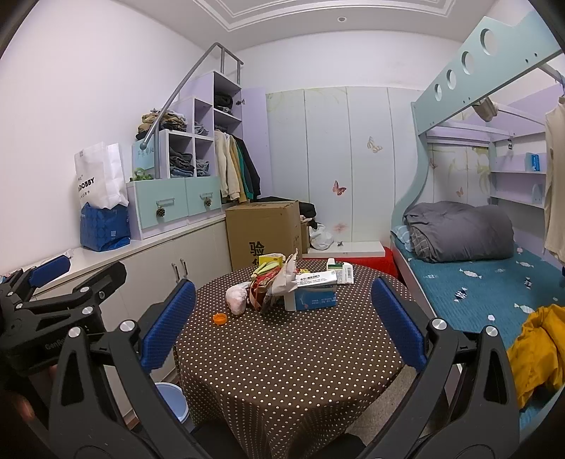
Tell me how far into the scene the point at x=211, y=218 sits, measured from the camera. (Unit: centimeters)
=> I'd estimate 147.9 centimeters.
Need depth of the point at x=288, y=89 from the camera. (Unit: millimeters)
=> The point at x=288, y=89 sits about 1862 millimeters away.
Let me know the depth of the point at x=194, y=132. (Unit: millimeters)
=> It's about 1289 millimeters away.
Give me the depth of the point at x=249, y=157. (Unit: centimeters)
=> Its depth is about 197.3 centimeters.
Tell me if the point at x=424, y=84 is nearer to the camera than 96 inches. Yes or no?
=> Yes
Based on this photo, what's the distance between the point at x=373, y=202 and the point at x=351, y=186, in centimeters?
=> Somewhere around 24.4 centimeters.
